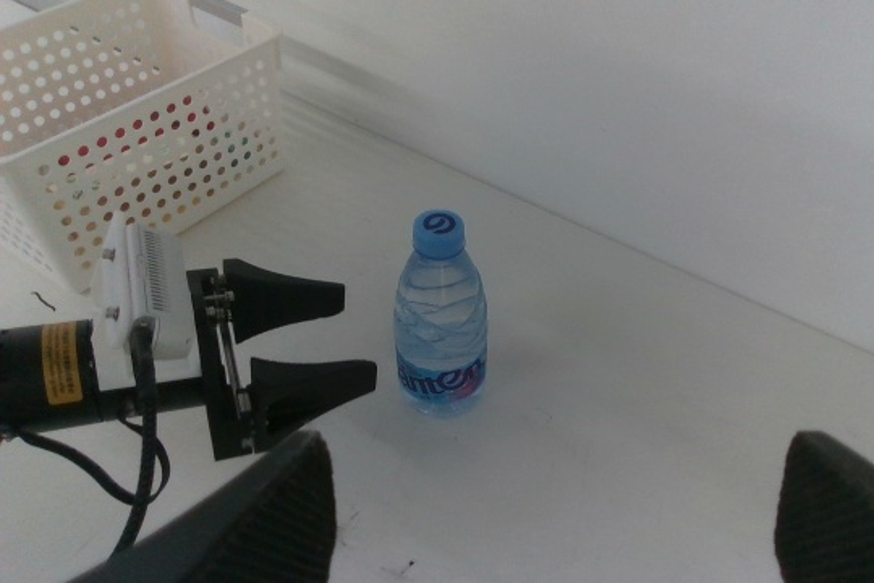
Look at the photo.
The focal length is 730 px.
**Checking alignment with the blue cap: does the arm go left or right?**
Left.

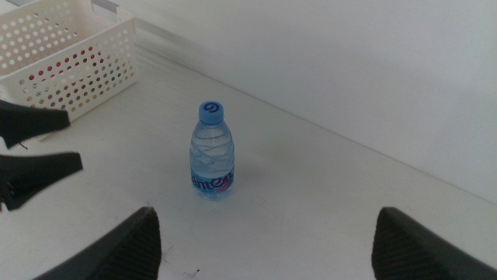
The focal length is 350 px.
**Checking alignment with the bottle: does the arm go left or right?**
Left.

